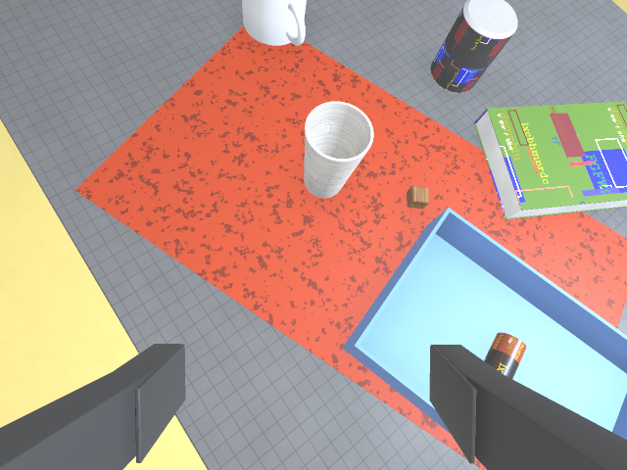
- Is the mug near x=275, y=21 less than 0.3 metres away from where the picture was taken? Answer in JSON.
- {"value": false}
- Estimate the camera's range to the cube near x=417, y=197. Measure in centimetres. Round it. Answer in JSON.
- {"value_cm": 48}
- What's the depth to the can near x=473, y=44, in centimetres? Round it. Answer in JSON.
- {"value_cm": 49}
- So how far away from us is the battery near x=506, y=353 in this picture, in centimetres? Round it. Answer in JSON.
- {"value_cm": 41}
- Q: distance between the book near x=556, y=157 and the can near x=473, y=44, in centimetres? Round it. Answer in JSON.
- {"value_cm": 19}
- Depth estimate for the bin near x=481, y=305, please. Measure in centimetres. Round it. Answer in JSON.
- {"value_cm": 46}
